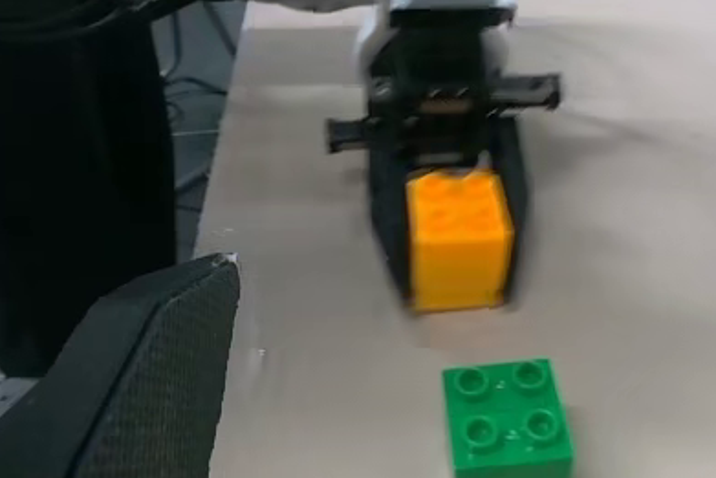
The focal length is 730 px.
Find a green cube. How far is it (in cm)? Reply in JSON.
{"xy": [506, 412], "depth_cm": 18.4}
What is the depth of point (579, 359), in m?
0.235
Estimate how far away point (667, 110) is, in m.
0.338
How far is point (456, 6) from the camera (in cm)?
24.2
